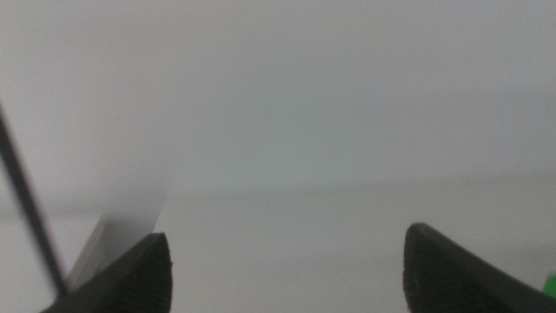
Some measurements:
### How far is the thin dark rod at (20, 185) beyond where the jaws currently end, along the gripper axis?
approx. 228 mm

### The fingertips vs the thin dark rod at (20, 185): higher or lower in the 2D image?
lower

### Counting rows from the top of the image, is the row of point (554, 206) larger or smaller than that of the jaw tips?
smaller

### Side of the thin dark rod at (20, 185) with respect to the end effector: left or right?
left

